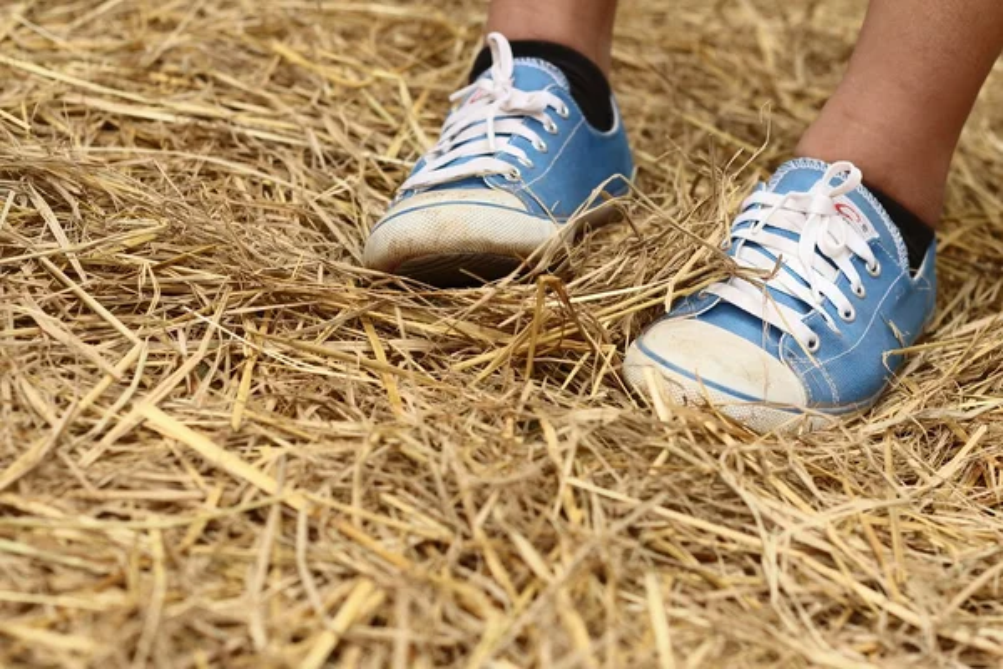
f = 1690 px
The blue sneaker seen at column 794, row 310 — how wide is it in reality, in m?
0.112 m.

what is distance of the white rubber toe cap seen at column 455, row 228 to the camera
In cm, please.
86.6 cm.

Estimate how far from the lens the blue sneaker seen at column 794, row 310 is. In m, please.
0.853 m.

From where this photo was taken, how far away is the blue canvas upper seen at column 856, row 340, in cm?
86.6 cm.

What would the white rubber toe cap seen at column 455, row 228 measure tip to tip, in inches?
3.7 in.

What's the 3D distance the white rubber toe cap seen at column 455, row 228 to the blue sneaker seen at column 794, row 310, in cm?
17.7 cm.

